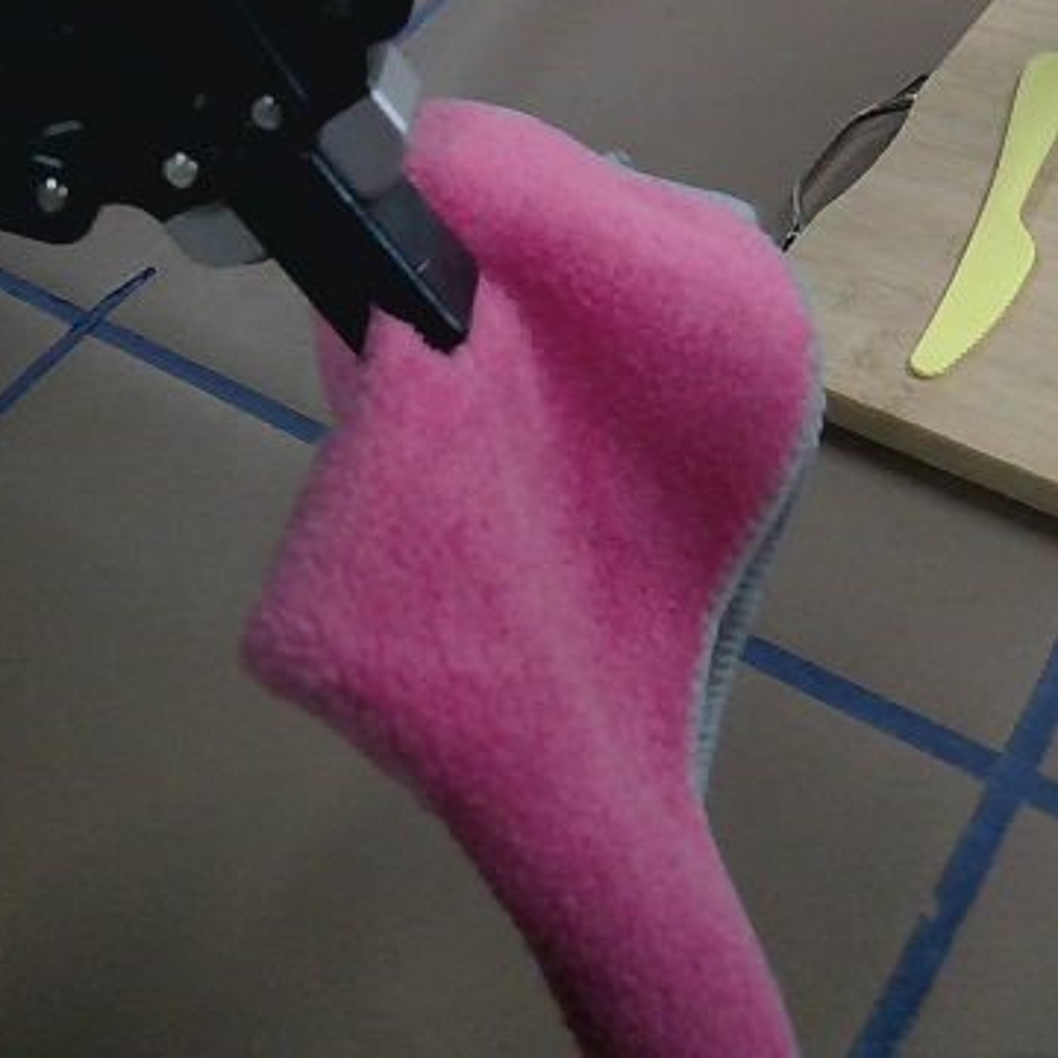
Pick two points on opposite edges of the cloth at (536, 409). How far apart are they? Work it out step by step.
Real size ≈ 12.6 cm
Opposite edges: (515, 920), (549, 127)
Size in the image = √((549 − 515)² + (920 − 127)²) = 794 px
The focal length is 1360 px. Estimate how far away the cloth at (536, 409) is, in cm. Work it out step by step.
Depth = focal length × real size ÷ size in the image = 1360 × 12.6 ÷ 794 = 21.6 cm
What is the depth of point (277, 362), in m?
0.546
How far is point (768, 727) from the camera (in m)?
0.397
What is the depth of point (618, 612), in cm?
22.1
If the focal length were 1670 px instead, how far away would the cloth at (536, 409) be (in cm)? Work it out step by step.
Depth = focal length × real size ÷ size in the image = 1670 × 12.6 ÷ 794 = 26.5 cm
